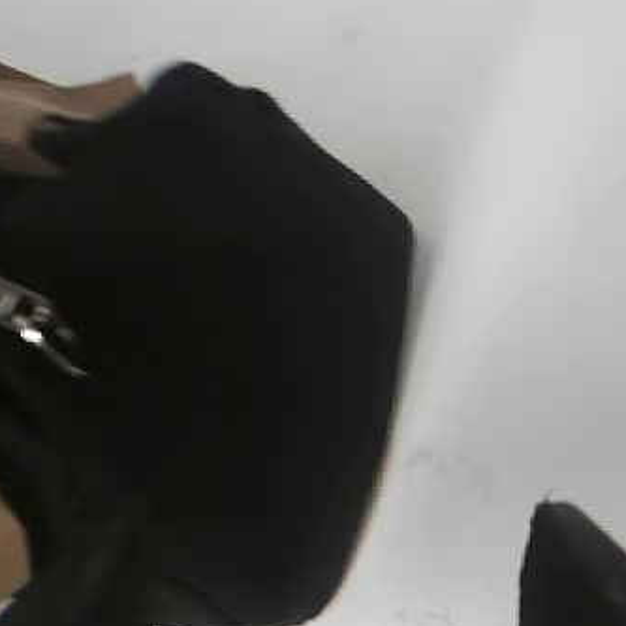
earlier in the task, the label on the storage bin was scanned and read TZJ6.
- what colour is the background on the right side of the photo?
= white or light grey
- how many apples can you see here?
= there are no apples in view.
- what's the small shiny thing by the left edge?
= it looks like a small silvery metal part, but it's too blurry to say exactly what it is.
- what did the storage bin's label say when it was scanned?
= the label on the bin read TZJ6.
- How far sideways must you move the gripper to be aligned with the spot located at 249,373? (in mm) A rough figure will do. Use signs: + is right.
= -21
